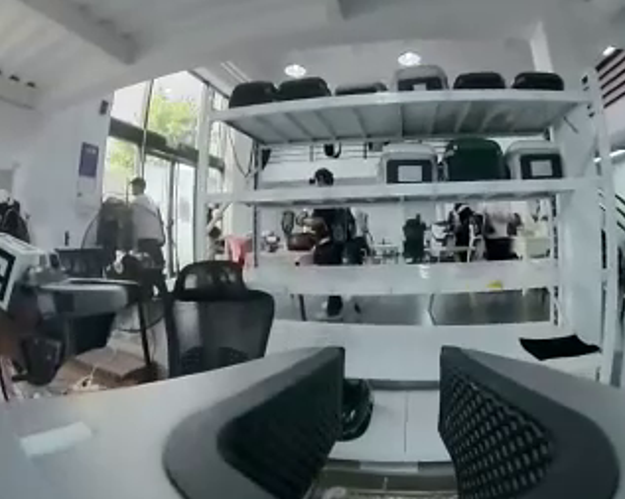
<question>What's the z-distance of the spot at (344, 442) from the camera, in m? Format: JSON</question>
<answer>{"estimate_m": 1.42}</answer>
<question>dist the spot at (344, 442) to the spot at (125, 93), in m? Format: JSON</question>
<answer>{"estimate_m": 5.88}</answer>
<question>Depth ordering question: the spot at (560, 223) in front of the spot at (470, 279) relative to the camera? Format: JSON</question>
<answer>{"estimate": false}</answer>
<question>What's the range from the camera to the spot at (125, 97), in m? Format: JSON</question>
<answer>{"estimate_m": 4.58}</answer>
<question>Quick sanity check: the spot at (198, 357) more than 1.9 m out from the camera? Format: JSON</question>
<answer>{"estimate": false}</answer>
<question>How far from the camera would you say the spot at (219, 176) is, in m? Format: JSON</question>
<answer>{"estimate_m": 7.43}</answer>
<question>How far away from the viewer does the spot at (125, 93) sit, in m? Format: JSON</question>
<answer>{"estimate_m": 4.56}</answer>
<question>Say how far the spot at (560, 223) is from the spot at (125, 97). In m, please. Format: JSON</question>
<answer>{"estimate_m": 6.28}</answer>
